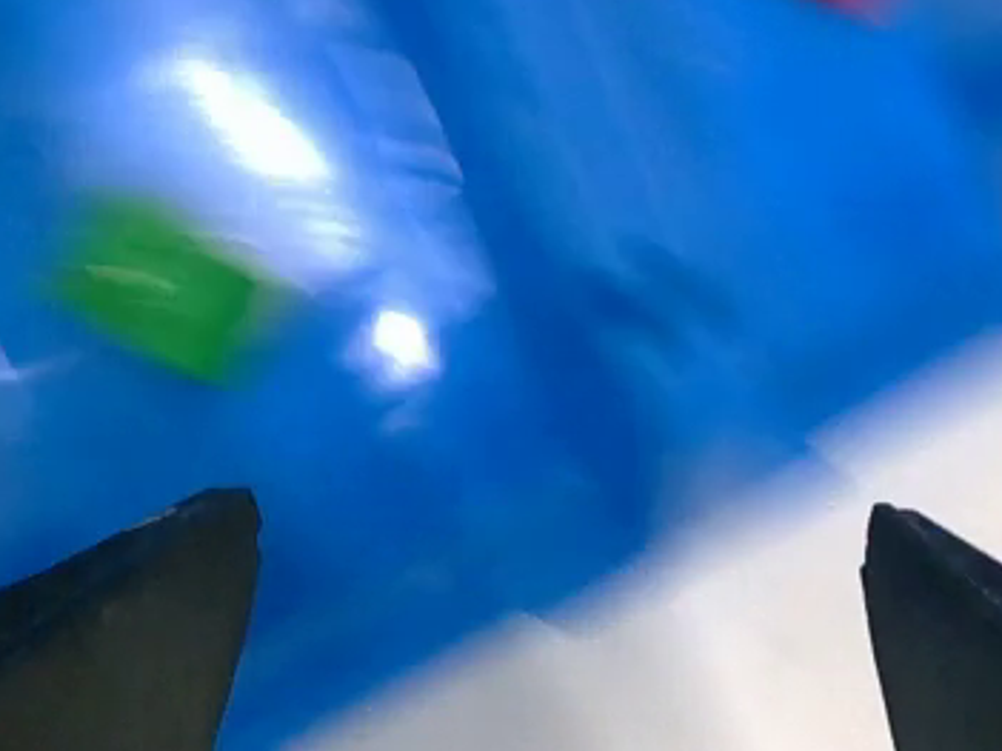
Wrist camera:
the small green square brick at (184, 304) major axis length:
5 cm.
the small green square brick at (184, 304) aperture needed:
3 cm.
